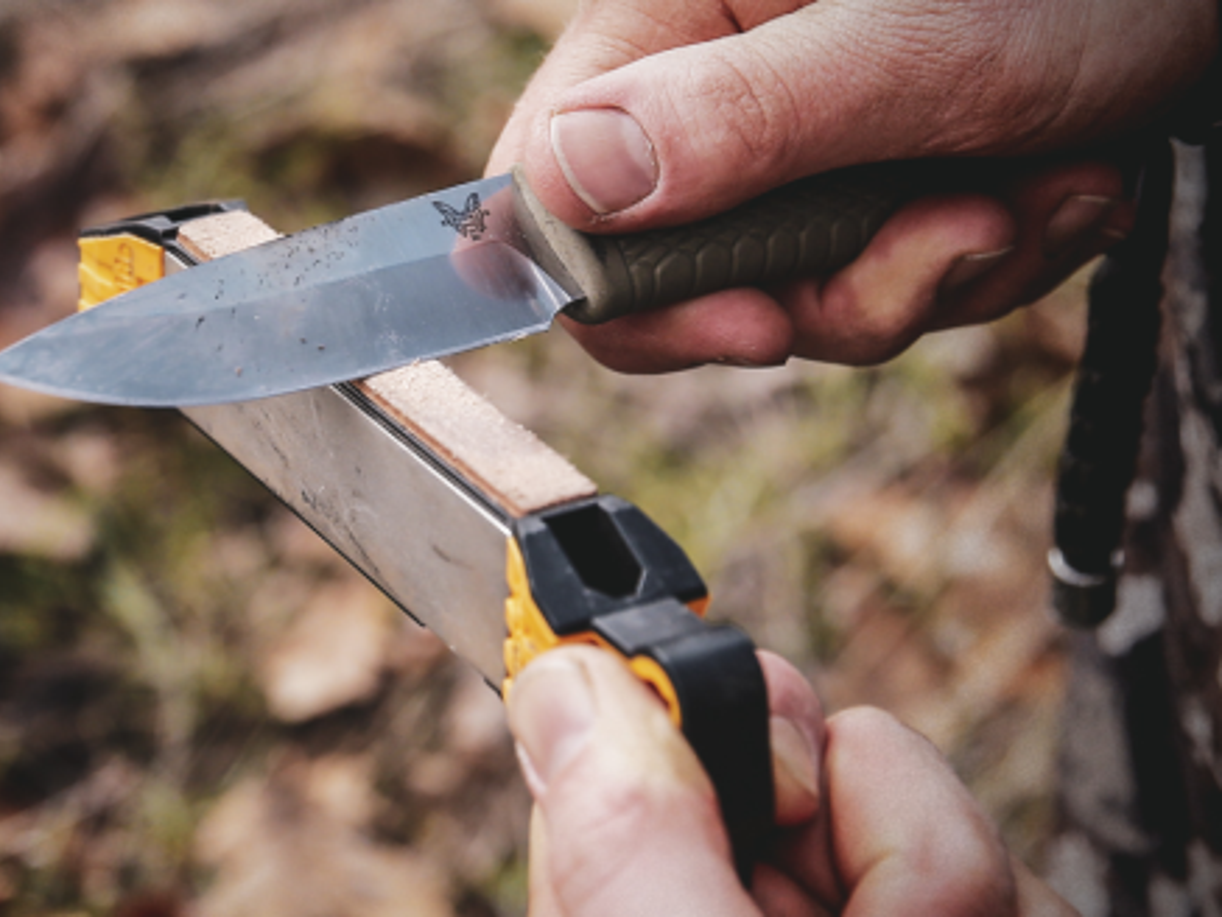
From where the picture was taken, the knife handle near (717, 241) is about 10.5 inches away.
